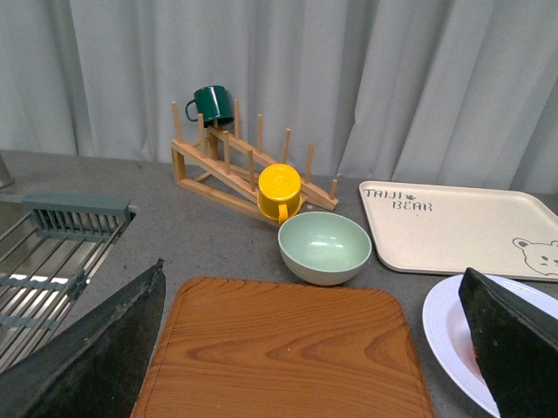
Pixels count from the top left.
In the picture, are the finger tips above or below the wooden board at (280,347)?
above
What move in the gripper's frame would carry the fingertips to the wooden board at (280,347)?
0.8cm to the left; 27.5cm down; 19.7cm forward
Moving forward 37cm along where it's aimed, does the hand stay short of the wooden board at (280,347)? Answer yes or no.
no
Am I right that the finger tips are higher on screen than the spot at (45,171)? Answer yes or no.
no
